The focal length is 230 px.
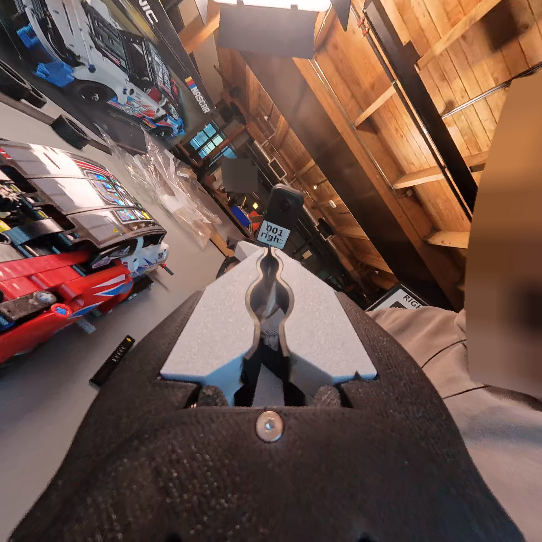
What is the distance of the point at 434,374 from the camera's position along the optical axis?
26.6 cm

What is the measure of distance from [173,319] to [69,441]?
95mm

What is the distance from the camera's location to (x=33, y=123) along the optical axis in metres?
0.297

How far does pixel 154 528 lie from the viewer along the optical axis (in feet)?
0.123

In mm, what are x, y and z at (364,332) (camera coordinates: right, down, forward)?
(32, 21, 78)

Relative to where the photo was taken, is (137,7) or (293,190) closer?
(293,190)

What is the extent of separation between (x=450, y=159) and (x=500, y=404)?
3231 millimetres

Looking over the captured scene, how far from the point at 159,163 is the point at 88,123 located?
151mm

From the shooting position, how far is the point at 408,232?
4.178 metres

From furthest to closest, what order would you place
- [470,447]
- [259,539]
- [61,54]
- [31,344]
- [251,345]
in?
[61,54] > [470,447] > [31,344] > [251,345] > [259,539]

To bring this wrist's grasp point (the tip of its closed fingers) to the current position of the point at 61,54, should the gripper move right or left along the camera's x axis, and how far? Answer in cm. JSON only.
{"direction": "left", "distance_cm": 34.5}

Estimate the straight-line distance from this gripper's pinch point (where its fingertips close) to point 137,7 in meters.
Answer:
0.544

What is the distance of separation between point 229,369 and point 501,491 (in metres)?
0.260

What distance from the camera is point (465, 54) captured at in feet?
7.100

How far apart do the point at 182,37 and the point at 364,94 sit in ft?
9.135

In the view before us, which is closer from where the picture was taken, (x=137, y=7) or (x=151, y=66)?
(x=137, y=7)

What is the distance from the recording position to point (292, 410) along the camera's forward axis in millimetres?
53

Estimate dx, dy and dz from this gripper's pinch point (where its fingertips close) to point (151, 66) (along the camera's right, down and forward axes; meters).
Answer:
(-0.241, -0.398, 0.305)

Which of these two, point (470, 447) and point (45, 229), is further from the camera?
point (470, 447)

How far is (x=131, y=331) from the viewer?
191 mm

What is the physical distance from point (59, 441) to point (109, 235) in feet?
0.353

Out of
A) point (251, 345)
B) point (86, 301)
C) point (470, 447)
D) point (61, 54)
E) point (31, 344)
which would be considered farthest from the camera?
point (61, 54)

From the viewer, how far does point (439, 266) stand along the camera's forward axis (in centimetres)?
432.6

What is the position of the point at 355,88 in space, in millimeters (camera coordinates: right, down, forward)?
(1314, -2828, 3523)

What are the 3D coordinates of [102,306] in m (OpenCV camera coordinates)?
(-0.124, 0.027, 0.168)

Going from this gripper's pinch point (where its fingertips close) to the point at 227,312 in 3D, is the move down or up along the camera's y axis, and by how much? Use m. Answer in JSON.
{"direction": "down", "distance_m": 0.030}

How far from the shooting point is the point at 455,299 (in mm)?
4364
